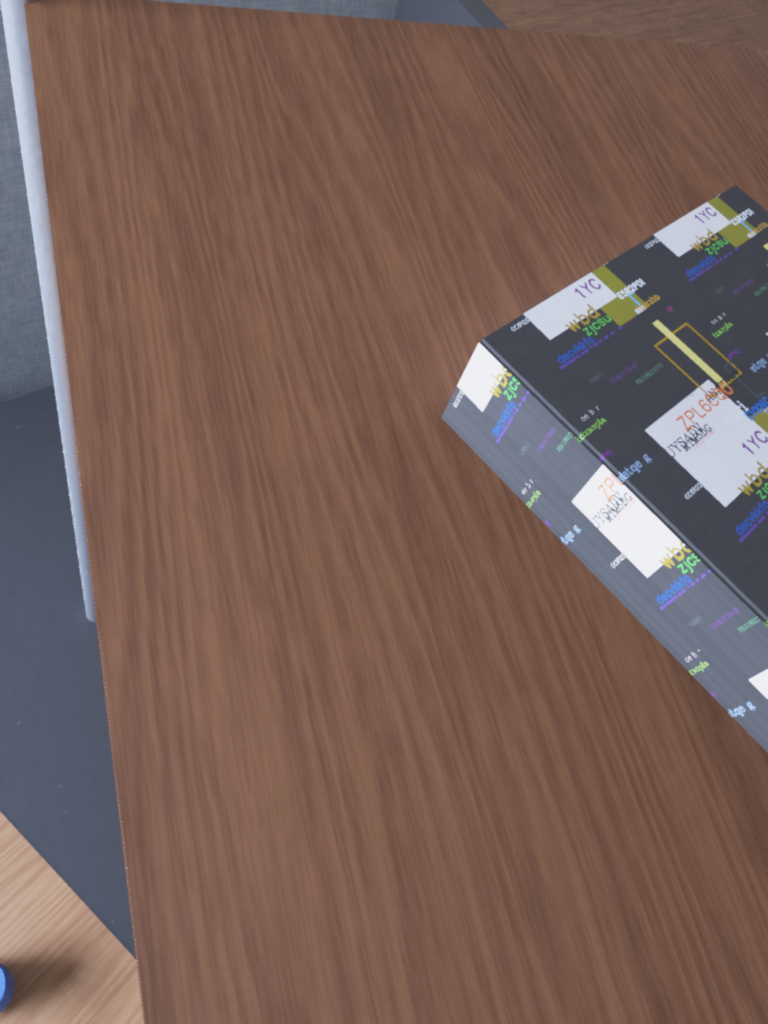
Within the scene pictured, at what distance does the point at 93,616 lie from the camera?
69.6 cm

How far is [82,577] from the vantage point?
0.638 m

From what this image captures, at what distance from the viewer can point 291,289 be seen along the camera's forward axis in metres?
0.241

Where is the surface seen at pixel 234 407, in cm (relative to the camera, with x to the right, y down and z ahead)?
(-3.8, -2.6, 21.7)

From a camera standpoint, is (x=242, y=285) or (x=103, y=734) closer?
(x=242, y=285)

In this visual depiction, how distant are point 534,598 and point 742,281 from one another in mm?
109

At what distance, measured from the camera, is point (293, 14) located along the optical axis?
1.000 ft

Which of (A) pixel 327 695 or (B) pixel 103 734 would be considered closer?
(A) pixel 327 695

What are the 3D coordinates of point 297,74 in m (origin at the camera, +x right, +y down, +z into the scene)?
(-0.029, -0.146, 0.289)

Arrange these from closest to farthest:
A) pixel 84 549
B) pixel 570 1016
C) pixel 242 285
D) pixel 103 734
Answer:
pixel 570 1016 < pixel 242 285 < pixel 84 549 < pixel 103 734

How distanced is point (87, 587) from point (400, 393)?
0.483 metres

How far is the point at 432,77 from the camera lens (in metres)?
0.306

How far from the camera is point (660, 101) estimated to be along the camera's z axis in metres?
0.334

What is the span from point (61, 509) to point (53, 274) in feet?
1.345

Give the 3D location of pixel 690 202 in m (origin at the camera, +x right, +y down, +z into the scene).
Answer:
(0.109, -0.110, 0.306)

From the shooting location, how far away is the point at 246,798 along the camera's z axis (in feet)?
0.563

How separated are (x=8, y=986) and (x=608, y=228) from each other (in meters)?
0.569

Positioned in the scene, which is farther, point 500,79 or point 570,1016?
point 500,79

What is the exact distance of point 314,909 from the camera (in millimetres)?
165

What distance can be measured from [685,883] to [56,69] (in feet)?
0.918

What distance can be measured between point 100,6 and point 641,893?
302 mm

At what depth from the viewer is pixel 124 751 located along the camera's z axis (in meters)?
0.170

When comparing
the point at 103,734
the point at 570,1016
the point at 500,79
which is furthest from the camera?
the point at 103,734
